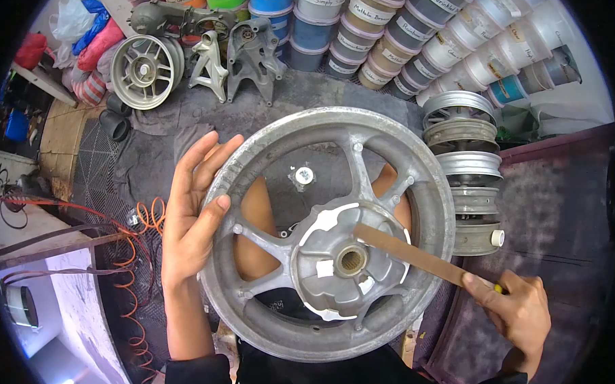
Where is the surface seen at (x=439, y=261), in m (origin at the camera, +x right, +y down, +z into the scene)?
(0.142, 0.074, 0.182)

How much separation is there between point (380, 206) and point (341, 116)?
0.112 m

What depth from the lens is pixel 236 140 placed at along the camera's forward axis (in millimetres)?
201

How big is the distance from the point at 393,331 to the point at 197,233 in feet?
1.019

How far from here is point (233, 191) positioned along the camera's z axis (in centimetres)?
23.0

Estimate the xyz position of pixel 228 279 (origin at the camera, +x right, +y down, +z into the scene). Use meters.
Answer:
(-0.101, 0.112, 0.236)

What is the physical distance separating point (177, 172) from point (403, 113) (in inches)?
38.41

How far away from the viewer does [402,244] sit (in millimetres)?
204

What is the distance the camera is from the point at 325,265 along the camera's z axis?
0.703 ft

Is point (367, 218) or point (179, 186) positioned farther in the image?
point (367, 218)

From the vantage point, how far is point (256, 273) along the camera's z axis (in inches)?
12.16

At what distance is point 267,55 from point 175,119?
0.477 meters

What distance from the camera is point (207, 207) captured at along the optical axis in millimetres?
187

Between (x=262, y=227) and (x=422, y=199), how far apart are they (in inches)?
10.48

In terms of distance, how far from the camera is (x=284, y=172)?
0.785 m

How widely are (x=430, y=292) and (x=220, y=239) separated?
31.6cm

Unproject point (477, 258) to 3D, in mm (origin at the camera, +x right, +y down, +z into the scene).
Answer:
(800, 312, 697)

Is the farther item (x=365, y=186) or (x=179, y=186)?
(x=365, y=186)

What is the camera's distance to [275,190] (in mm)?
790

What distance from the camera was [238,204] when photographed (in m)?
0.248
